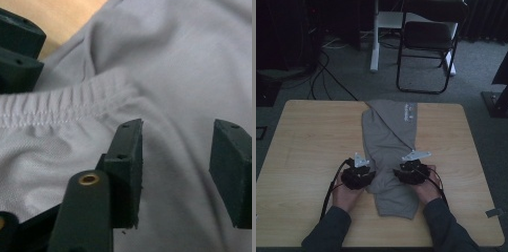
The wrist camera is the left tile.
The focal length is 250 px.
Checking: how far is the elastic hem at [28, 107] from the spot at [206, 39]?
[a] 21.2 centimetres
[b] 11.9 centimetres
[b]
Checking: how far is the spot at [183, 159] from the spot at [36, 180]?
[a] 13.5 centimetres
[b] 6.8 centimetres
[b]
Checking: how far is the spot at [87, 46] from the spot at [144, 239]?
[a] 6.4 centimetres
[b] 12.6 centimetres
[b]
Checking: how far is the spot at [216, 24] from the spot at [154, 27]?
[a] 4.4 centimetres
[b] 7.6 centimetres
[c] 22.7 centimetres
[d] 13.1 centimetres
[a]
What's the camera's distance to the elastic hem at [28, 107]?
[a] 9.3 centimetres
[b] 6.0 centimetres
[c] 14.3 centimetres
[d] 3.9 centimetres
[c]
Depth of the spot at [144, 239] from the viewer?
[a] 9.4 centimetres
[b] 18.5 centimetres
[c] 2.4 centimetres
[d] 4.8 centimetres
[a]
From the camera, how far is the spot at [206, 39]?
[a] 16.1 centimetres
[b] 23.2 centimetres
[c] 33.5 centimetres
[a]
